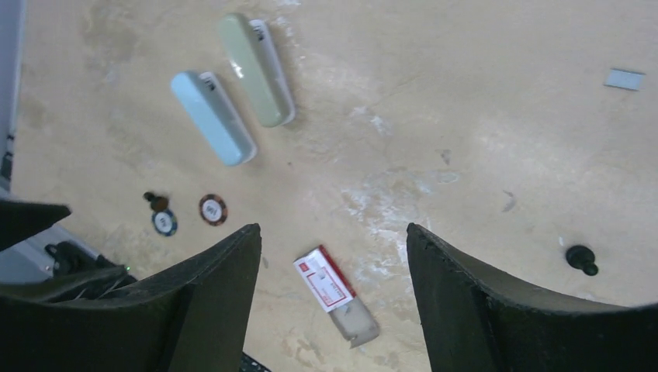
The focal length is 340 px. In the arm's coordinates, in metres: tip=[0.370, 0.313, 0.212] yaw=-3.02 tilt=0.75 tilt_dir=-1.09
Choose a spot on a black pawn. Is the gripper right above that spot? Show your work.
Black pawn: pixel (579, 255)
Going straight down, the gripper lands at: (394, 194)
Gap right in the picture ≈ 0.161 m
Gap up in the picture ≈ -0.046 m
Picture right, in the arm's axes = (cos(yaw), sin(yaw)) = (cos(-3.02), sin(-3.02)) = (-0.993, -0.121)
Picture up, in the arm's axes = (-sin(yaw), cos(yaw)) = (0.121, -0.993)
Move = gap right * picture right + gap up * picture up = 0.161 * (-0.993, -0.121) + (-0.046) * (0.121, -0.993) = (-0.165, 0.026) m
Goal = tip + move = (0.370, 0.313) + (-0.165, 0.026) = (0.205, 0.339) m
Length of the move = sqrt((-0.165)^2 + 0.026^2) = 0.167 m
Lined up (within 0.02 m)? 0.167 >= 0.02, so no
